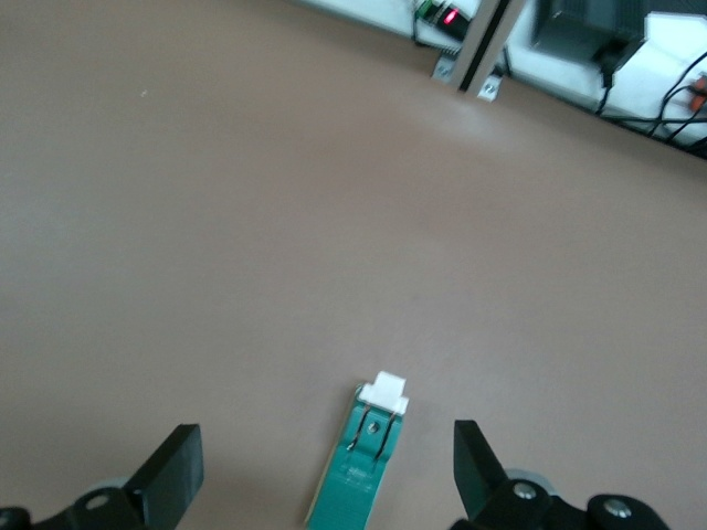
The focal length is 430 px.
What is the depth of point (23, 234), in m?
0.400
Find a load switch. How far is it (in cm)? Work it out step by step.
Location: (359, 469)
Edges: (335, 446), (385, 466)
Span in pixels = √((385 − 335)² + (466 − 446)²) = 54 px
True span ≈ 4.3 cm
Depth = focal length × true span ÷ span in pixels = 430 × 4.3 ÷ 54 = 34.2 cm
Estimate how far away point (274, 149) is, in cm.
45.3
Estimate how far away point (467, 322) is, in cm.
41.8
